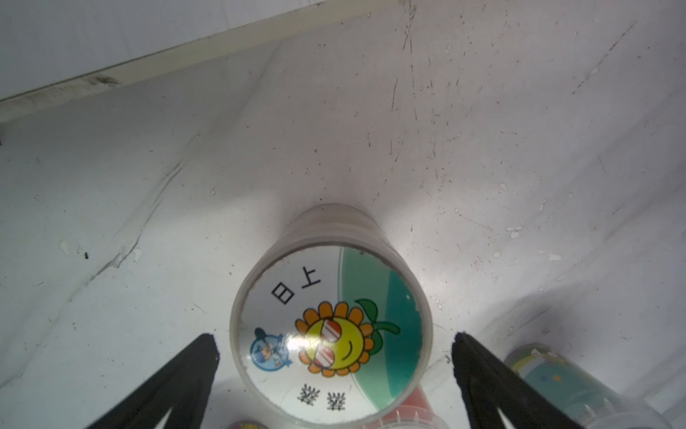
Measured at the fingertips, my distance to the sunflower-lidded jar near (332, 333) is 0.5 cm.
